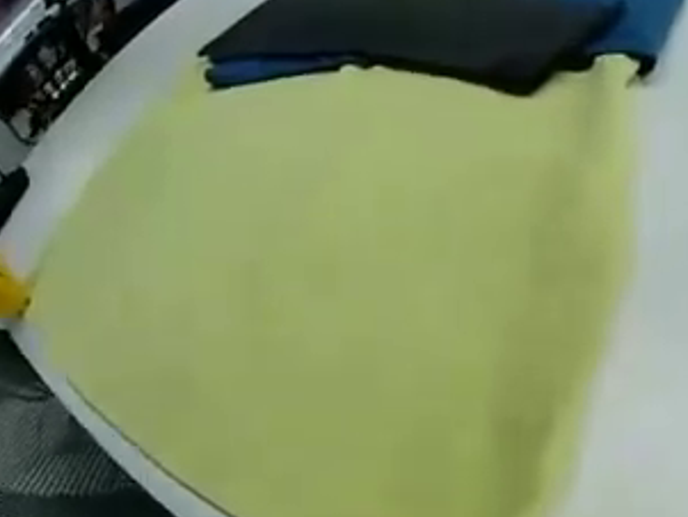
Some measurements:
Pixel (x=321, y=186) — depth, in centimetres? Answer: 21 cm
Camera-to-pixel (x=497, y=435) range, in centimetres? Answer: 12 cm
Depth to pixel (x=533, y=261), please. (in centimetres) Answer: 15 cm
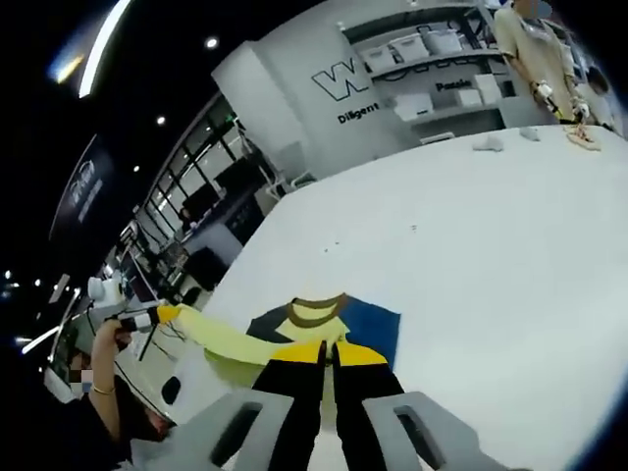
Pixel (x=217, y=304) — depth, in centimetres? Answer: 62 cm
Camera-to-pixel (x=259, y=151) range, in centimetres? Answer: 229 cm
Depth to pixel (x=426, y=278), please. (in centimetres) Answer: 33 cm
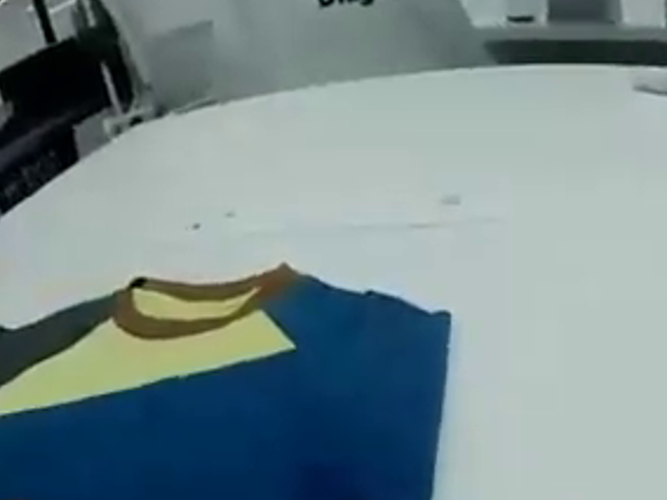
Pixel (x=259, y=116) — depth, in centimetres? Answer: 83 cm
Camera-to-pixel (x=88, y=116) range, in centimetres? Answer: 221 cm
Depth to pixel (x=374, y=149), please. (in centimetres) Answer: 55 cm
